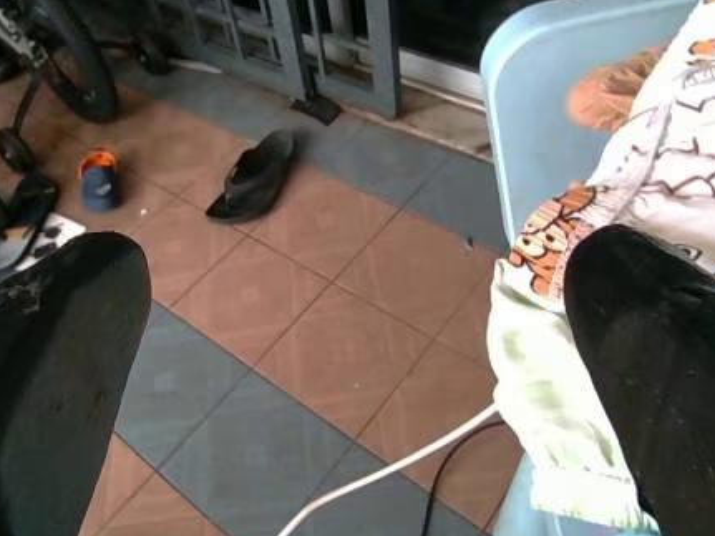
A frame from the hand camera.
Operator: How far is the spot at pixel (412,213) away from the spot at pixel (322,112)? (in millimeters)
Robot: 310 mm.
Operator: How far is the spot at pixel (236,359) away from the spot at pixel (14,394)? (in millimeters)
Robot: 975 mm.
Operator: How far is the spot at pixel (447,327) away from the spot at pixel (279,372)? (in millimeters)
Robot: 256 mm.
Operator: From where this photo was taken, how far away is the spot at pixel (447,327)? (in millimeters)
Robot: 1007 mm.
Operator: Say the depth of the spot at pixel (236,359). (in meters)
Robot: 1.015 m.
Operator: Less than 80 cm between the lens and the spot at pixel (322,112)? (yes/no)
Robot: No.
